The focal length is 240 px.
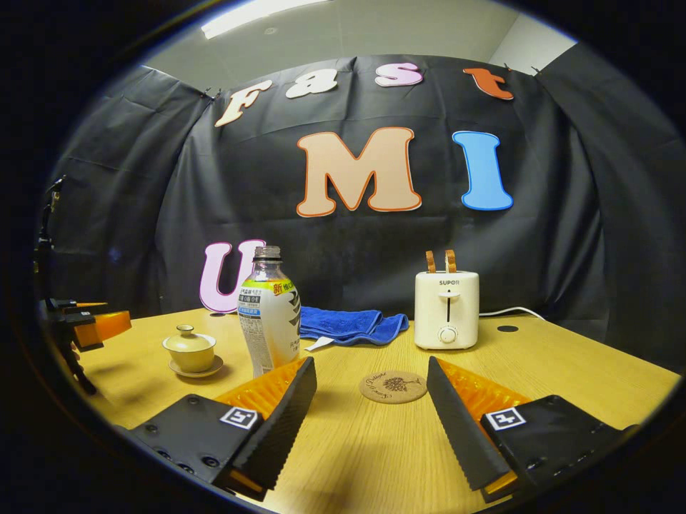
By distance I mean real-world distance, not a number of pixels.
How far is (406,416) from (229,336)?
44.3 cm

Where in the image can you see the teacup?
(189, 350)

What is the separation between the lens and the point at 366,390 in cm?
25.8

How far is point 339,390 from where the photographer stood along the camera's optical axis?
266mm

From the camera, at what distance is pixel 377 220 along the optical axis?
652mm

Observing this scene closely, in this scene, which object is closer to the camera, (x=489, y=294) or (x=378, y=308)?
(x=489, y=294)

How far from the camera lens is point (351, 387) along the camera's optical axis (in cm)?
27.4

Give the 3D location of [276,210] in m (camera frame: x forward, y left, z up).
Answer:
(0.749, 0.230, 0.177)

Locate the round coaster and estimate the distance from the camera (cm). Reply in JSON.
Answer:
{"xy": [393, 386], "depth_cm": 26.0}

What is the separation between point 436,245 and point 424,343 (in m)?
0.34

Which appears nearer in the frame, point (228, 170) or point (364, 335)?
point (364, 335)

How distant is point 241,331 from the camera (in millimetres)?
524

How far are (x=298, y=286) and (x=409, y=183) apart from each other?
1.653 ft

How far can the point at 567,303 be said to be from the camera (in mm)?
417

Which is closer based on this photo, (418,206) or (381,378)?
(381,378)

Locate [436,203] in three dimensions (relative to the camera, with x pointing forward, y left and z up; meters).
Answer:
(0.601, -0.266, 0.179)

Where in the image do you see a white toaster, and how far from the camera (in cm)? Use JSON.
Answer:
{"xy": [448, 308], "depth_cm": 36.4}

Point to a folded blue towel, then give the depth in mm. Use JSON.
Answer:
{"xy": [348, 323], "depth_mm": 553}

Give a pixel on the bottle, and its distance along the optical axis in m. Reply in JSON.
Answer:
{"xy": [269, 310], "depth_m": 0.196}

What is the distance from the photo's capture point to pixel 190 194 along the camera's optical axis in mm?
769

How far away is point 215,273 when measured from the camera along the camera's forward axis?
786mm

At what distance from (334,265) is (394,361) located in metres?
0.40
